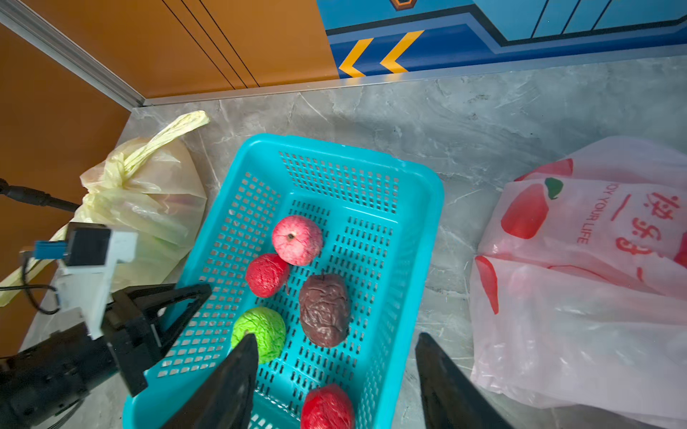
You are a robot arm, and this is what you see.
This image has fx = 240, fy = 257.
Hey, how wide's the pale pink apple at <297, 236>? 6.7 cm
